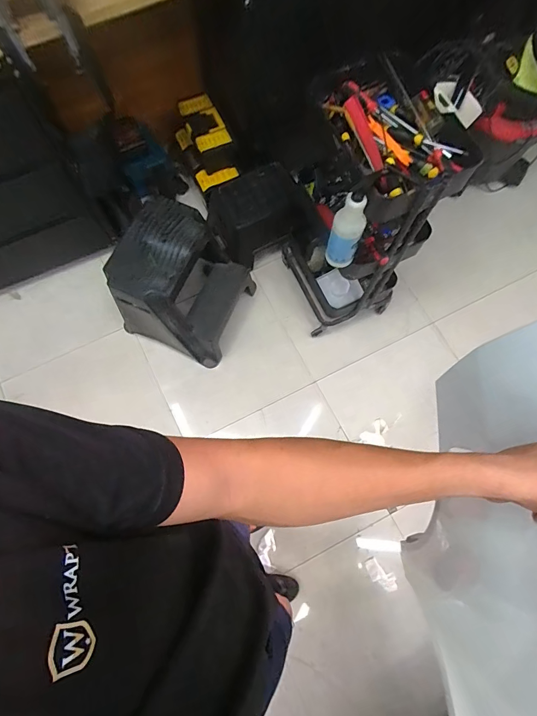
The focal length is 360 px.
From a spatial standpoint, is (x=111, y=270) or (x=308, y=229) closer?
(x=111, y=270)

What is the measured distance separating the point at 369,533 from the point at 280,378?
0.72 metres

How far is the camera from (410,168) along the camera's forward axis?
1.01 metres

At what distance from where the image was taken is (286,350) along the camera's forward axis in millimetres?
1635

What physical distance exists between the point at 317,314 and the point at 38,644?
1529 millimetres

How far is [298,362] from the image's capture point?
1616 millimetres

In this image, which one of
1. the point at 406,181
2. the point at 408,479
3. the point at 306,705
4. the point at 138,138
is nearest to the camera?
the point at 408,479

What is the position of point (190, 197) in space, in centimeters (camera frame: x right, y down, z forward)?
(-41.2, -83.3, 195.3)

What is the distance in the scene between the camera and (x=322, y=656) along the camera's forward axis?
1.26 meters

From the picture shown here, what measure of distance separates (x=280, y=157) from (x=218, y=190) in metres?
0.30

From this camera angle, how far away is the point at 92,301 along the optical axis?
1686mm

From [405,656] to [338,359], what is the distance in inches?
45.28

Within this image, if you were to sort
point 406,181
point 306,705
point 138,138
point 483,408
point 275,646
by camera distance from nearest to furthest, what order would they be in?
point 483,408, point 275,646, point 406,181, point 306,705, point 138,138

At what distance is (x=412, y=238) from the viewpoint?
3.804 feet

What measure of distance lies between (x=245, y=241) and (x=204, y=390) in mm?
683

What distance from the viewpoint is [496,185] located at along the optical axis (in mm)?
1916

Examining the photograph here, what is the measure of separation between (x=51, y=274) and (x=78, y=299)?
0.18 meters

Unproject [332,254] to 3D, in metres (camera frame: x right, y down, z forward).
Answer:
(0.191, -0.308, 1.130)

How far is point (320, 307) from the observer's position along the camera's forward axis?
5.218ft

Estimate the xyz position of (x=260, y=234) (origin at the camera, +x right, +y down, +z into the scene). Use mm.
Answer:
(-39, -525, 1608)

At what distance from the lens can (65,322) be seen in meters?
1.70

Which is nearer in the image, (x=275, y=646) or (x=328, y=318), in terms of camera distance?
(x=275, y=646)

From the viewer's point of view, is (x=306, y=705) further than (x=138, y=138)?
No
